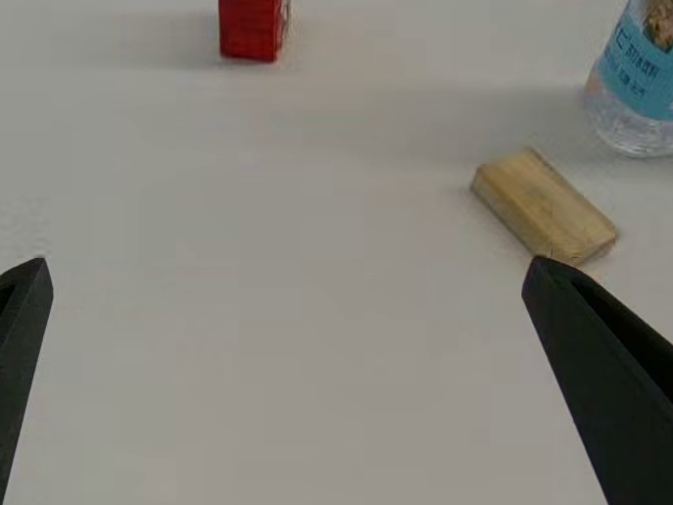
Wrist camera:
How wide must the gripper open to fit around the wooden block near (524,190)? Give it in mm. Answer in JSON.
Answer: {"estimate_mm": 34}
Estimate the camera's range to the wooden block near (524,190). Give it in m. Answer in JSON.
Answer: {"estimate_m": 0.281}
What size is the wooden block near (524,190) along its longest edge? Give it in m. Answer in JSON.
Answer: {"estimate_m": 0.062}
